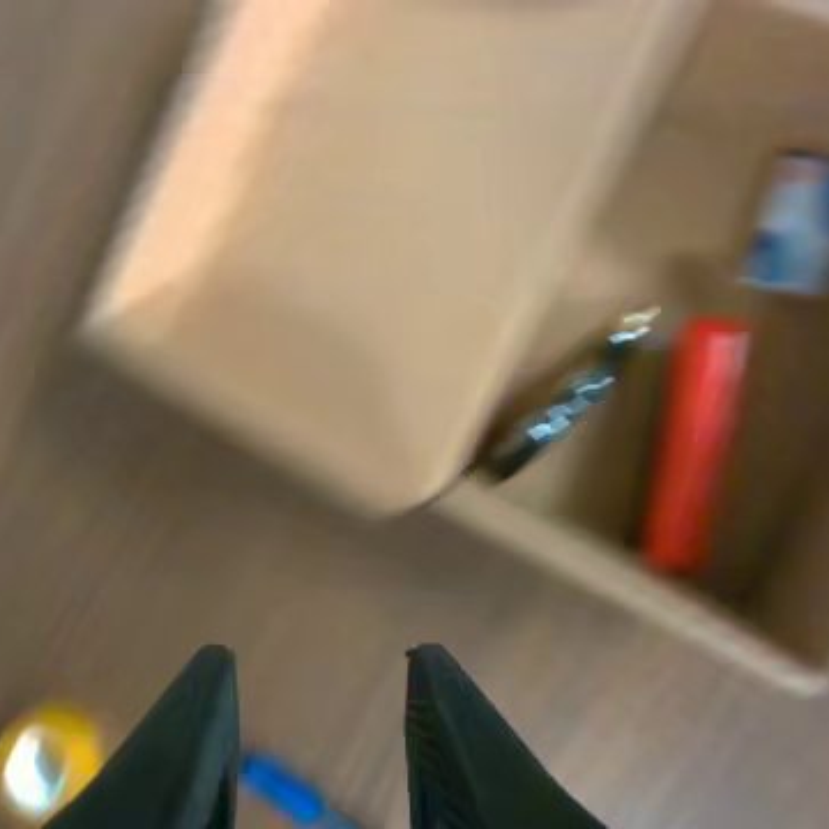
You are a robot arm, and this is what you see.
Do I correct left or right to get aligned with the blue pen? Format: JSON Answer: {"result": "left"}
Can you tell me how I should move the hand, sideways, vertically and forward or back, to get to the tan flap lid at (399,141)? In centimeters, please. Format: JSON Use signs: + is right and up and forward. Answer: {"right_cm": 2.6, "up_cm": 4.2, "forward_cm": 22.1}
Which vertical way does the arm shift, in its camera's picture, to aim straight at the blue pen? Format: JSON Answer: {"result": "down"}
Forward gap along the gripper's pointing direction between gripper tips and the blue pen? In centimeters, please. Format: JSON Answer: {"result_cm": 18.9}
